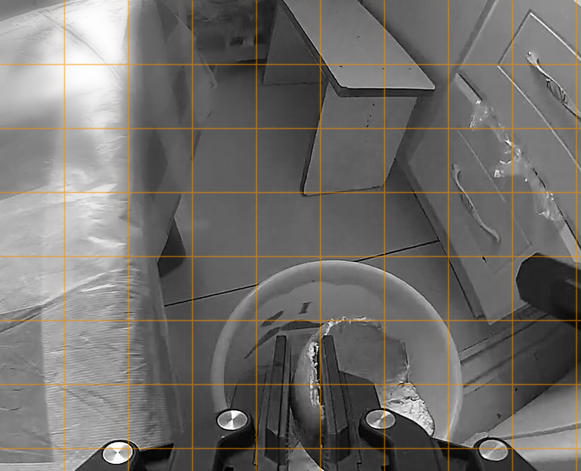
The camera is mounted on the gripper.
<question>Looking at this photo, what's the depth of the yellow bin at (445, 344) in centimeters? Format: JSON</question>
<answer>{"answer_cm": 30.3}</answer>
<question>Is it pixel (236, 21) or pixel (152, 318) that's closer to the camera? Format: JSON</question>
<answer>{"answer": "pixel (152, 318)"}</answer>
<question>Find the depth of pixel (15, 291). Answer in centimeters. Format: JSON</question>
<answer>{"answer_cm": 11.0}</answer>
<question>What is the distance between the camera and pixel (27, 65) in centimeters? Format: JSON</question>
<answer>{"answer_cm": 17.8}</answer>
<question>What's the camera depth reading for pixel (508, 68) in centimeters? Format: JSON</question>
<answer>{"answer_cm": 38.0}</answer>
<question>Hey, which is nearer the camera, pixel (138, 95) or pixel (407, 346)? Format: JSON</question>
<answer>{"answer": "pixel (138, 95)"}</answer>
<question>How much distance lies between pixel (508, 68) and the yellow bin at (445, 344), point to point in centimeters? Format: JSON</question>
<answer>{"answer_cm": 35.5}</answer>
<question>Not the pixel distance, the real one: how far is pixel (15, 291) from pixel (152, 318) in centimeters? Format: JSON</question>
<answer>{"answer_cm": 5.7}</answer>
